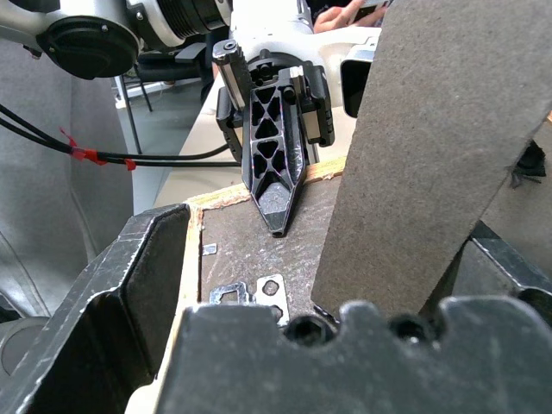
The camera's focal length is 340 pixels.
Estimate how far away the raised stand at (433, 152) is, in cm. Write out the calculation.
Actual size ≈ 3.2 cm
Opposite edges: (355, 132), (508, 173)
Size in the image = √((508 - 355)² + (173 - 132)²) = 158 px
Distance = focal length × actual size / size in the image = 340 × 3.2 / 158 = 6.9 cm
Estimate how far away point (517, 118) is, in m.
0.064
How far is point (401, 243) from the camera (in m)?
0.081
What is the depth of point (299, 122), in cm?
16.2
